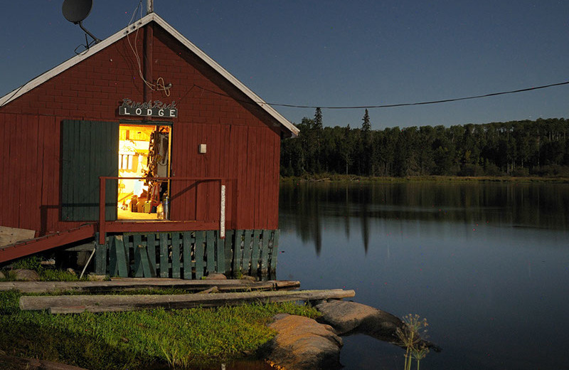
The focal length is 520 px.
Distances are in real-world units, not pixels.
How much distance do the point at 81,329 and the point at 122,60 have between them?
7874 mm

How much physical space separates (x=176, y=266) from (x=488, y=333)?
7443 mm

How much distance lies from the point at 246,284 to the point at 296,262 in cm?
788

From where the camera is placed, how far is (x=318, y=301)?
37.7ft

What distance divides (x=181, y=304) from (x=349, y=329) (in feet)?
10.6

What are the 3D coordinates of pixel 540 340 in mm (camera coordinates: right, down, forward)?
(5293, 3217, 10805)

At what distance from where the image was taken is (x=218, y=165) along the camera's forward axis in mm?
14266

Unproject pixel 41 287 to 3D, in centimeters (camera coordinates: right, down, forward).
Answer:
(-457, 194, 983)

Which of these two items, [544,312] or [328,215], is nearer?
[544,312]

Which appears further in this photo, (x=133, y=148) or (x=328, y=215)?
(x=328, y=215)

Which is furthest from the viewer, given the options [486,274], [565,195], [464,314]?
[565,195]

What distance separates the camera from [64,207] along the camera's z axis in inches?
507

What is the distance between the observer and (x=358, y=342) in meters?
9.67

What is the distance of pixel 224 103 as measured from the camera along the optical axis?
46.5 ft

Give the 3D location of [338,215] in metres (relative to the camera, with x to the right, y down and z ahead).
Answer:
(3.82, 2.12, 36.66)

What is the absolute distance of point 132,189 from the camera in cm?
1820

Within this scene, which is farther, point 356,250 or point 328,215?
point 328,215

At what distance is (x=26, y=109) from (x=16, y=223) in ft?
9.21

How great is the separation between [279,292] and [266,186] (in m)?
4.34

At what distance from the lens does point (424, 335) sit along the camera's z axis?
1066 centimetres

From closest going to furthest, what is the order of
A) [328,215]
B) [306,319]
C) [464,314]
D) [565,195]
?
[306,319]
[464,314]
[328,215]
[565,195]

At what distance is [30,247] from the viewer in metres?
11.3

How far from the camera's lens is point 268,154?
14641 millimetres
